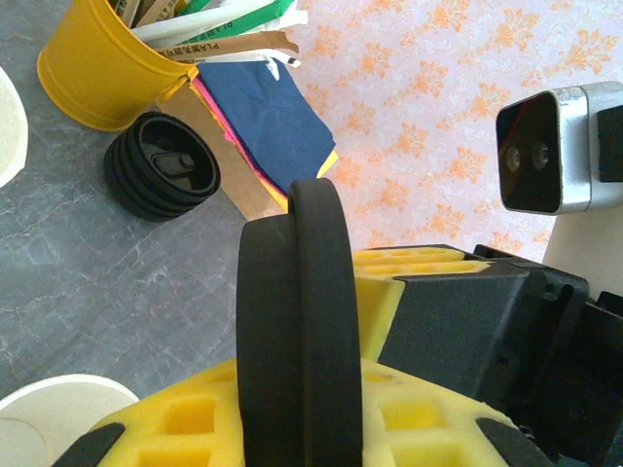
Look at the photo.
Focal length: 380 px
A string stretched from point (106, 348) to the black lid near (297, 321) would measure 289 mm.
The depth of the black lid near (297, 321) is 68 mm.
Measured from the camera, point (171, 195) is 317 mm away.
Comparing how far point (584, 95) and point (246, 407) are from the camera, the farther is point (584, 95).
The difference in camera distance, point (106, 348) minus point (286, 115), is -212 mm.
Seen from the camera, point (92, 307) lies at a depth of 301 mm.
